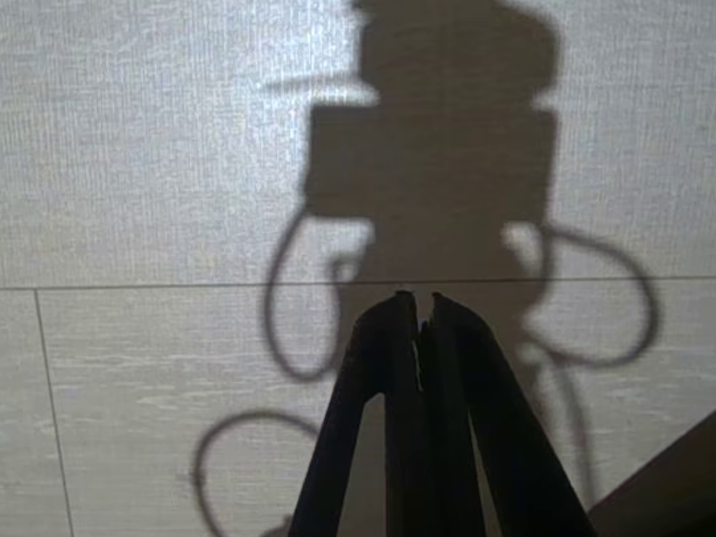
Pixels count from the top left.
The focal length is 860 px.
Question: How long would a straight line from the surface at 627,476 to the surface at 511,179 be? No need to be exact. Tell me briefly.
Answer: Somewhere around 20 centimeters.

Question: Report the depth value at the surface at 613,481. No need to be exact. Tell me briefly.
Answer: 52 centimeters or so.

Question: i need the depth for the surface at 511,179
No need to be exact. Tell me briefly.
Answer: I'd estimate 48 centimeters.

Question: Work out how far the surface at 150,409 is from the camera's viewpoint. No need to be exact. Tell me briefly.
Answer: It's roughly 50 centimeters from the lens.

Question: Determine whether the surface at 557,251 is positioned at a distance of less than 40 centimeters from the camera. True or false?
Answer: False

